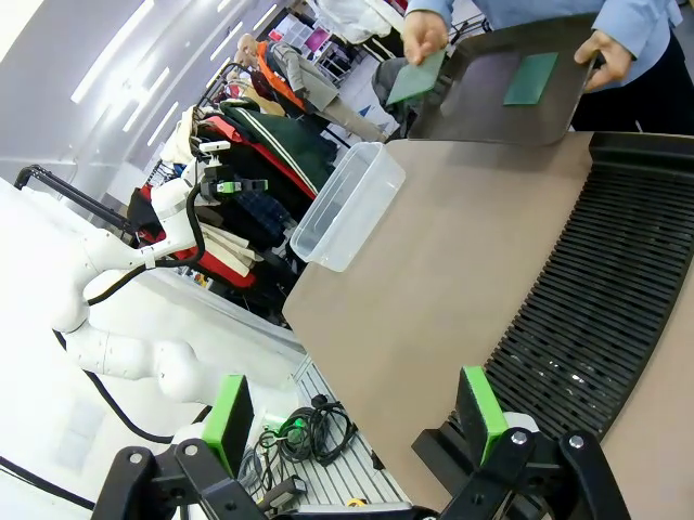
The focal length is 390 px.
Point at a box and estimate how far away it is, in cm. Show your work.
Pixel: (348, 205)
Edge pixels: (313, 260), (386, 150)
Size in the image = √((386 − 313)² + (260 − 150)²) = 132 px
True size ≈ 29.7 cm
Distance = focal length × true size ÷ size in the image = 390 × 29.7 ÷ 132 = 87.8 cm
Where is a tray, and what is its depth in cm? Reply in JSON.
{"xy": [476, 99], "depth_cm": 66.3}
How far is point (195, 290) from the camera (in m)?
2.222
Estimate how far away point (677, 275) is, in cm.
29.6
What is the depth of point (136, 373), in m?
0.844
